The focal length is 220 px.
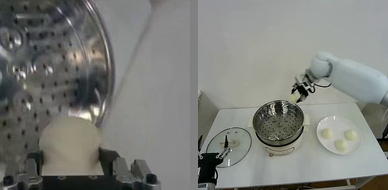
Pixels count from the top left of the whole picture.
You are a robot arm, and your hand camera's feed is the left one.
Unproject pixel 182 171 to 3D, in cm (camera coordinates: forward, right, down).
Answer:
(42.1, 15.9, 14.1)

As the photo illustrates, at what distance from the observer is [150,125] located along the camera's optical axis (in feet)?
1.73

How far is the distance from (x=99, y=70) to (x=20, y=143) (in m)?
0.19

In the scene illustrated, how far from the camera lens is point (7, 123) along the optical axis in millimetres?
330

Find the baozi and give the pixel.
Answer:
(70, 141)

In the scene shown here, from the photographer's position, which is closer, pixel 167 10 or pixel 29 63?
pixel 29 63

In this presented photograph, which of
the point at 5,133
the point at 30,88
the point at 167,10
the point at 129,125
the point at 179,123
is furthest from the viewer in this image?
the point at 167,10

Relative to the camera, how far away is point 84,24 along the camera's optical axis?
1.290 feet

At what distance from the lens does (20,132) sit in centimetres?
34.1

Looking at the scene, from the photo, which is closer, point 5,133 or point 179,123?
point 5,133

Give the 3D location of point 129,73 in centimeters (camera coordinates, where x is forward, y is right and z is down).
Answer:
(69.2, 10.2, -6.5)

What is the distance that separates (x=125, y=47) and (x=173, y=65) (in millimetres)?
172

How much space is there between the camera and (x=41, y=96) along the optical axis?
0.37 meters

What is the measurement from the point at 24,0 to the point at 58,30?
76 millimetres

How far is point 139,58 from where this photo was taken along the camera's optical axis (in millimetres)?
704

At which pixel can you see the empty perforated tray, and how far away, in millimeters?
[8,66], 340 millimeters

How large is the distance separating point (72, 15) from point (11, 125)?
22.2cm

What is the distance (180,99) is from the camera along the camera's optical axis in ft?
1.69

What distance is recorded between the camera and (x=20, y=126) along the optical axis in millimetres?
341
